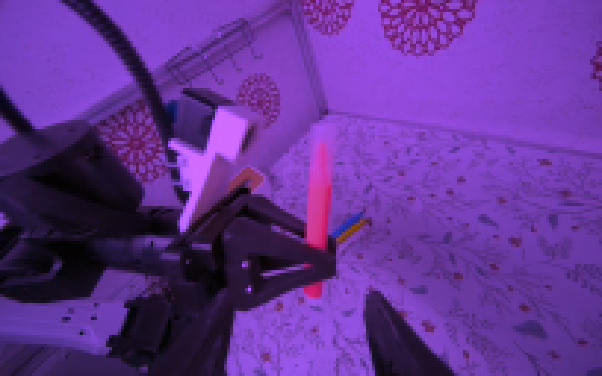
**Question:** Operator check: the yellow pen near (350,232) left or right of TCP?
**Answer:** right

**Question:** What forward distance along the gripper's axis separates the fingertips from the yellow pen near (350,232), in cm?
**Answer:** ~29.6 cm

